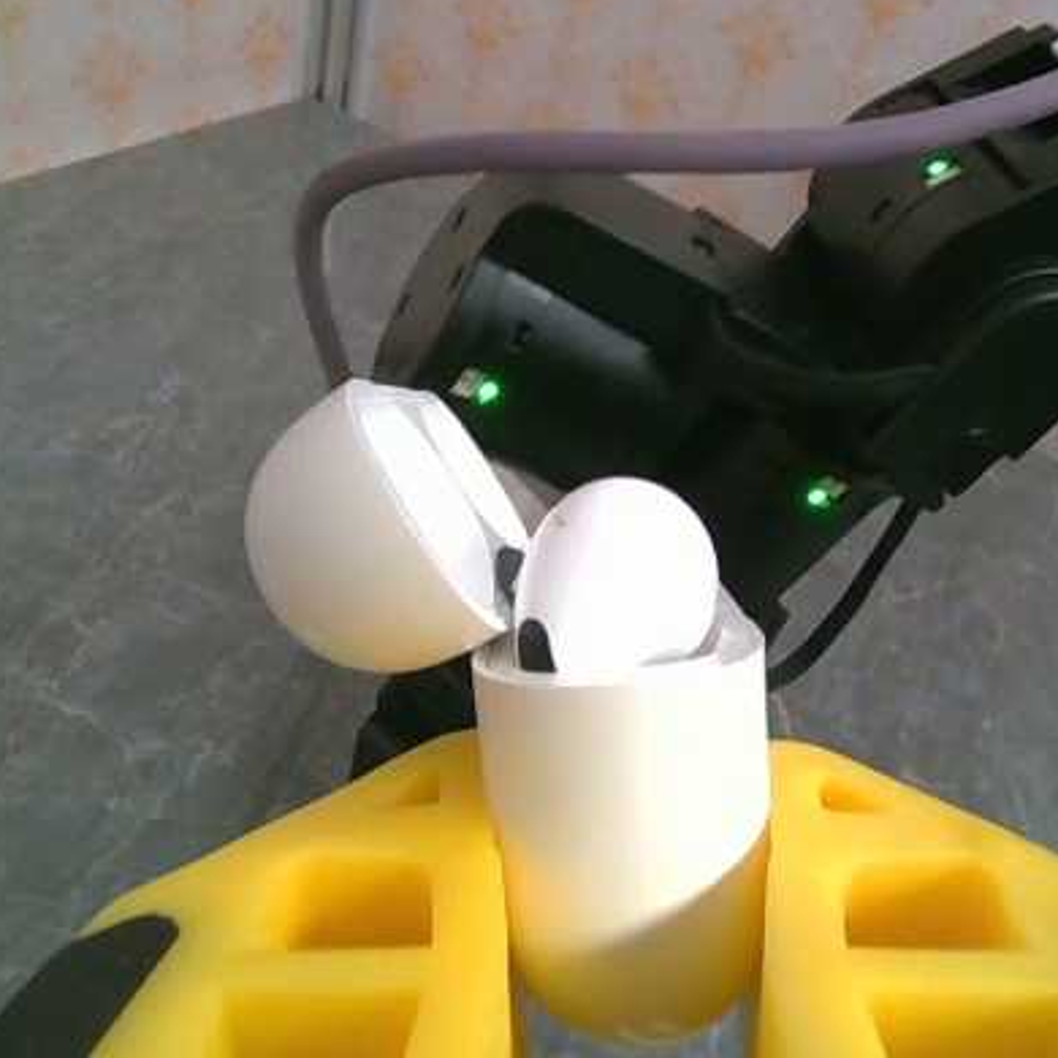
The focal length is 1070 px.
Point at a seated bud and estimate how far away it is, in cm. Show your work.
Location: (614, 571)
Endpoints: (522, 577), (717, 577)
Apparent span = 717 − 522 = 195 px
Physical span ≈ 1.4 cm
Distance = focal length × physical span ÷ apparent span = 1070 × 1.4 ÷ 195 = 7.7 cm
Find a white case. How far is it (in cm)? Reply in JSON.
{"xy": [622, 842], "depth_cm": 6.8}
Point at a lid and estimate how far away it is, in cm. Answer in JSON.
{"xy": [370, 530], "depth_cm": 6.9}
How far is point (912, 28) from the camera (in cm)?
67.3
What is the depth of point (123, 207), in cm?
65.0
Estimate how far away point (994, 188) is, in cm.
20.8
